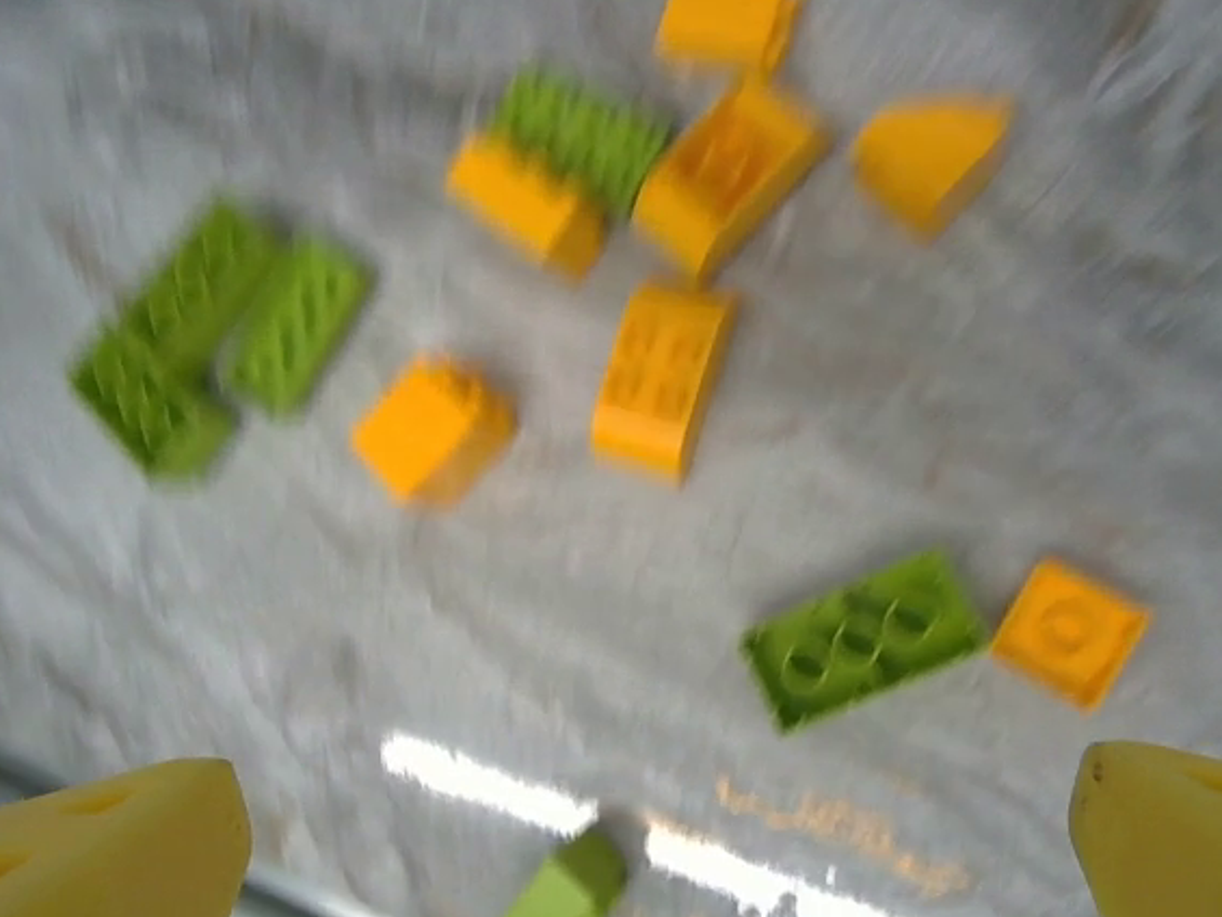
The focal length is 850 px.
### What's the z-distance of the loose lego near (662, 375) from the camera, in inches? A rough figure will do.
The loose lego near (662, 375) sits about 10 inches away.

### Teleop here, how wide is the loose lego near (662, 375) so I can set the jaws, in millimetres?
About 33 millimetres.

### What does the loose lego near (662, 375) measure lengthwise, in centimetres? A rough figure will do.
Looks like 6 centimetres.

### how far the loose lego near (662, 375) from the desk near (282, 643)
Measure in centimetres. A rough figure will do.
Somewhere around 18 centimetres.

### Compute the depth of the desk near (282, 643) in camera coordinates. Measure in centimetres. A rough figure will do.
I'd estimate 31 centimetres.

